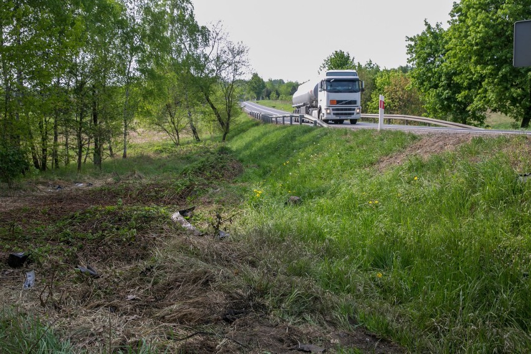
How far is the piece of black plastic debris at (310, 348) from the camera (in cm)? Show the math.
Endpoints: (295, 345), (324, 351)
True size ~ 23.9 cm
Apparent size = sqrt((324 - 295)**2 + (351 - 345)**2) = 30 px
Focal length ~ 390 px
Depth = focal length * true size / apparent size = 390 * 23.9 / 30 = 310.7 cm
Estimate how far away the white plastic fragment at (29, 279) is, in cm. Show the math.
Endpoints: (31, 270), (27, 289)
True size ~ 21.5 cm
Apparent size = sqrt((31 - 27)**2 + (289 - 270)**2) = 19 px
Depth = focal length * true size / apparent size = 390 * 21.5 / 19 = 441.3 cm
